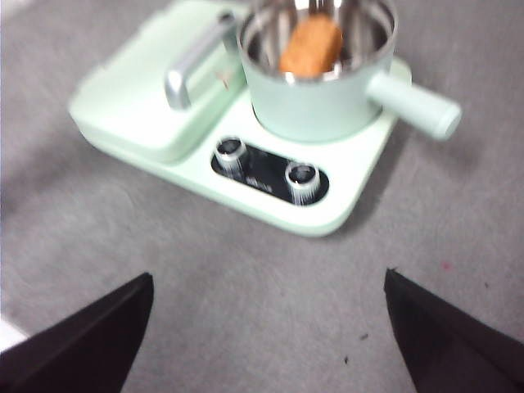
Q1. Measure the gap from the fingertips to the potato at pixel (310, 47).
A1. 297 mm.

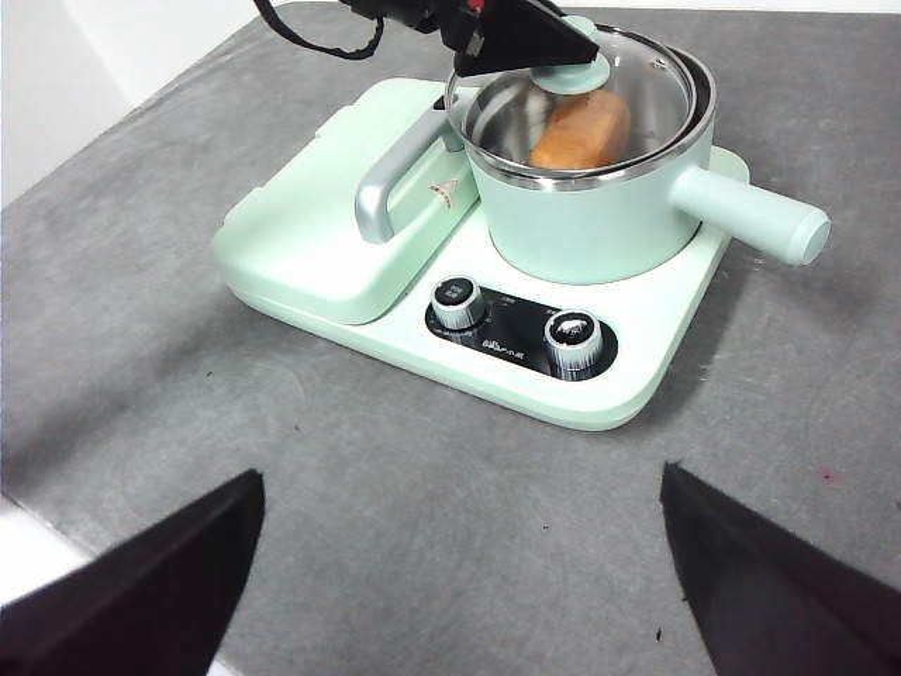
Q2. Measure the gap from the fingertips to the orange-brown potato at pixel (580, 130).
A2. 326 mm.

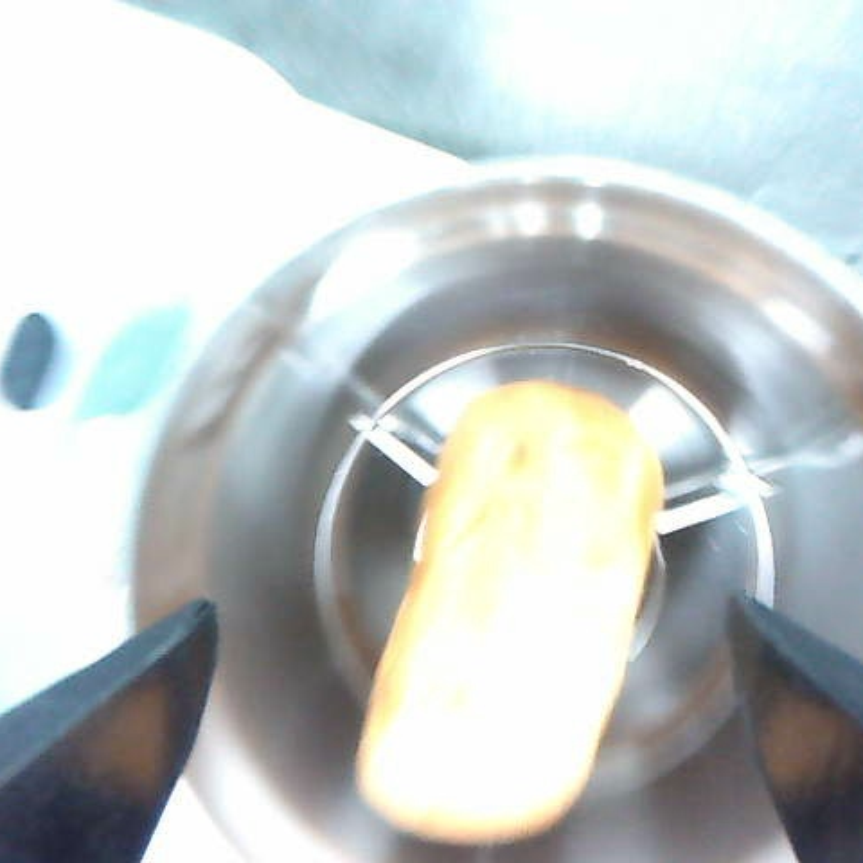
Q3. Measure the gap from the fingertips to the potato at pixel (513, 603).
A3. 28 mm.

